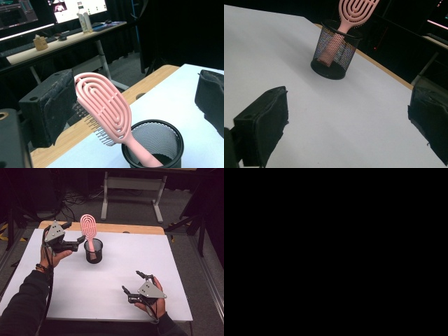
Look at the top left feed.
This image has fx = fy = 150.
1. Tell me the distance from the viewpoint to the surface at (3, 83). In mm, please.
1377 mm
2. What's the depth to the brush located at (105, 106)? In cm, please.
21.3 cm
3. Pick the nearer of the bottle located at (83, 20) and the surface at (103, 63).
The bottle located at (83, 20)
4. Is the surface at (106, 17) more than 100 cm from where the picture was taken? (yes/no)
Yes
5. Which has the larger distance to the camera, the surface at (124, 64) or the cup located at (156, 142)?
The surface at (124, 64)
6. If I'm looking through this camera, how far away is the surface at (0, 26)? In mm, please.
1265 mm
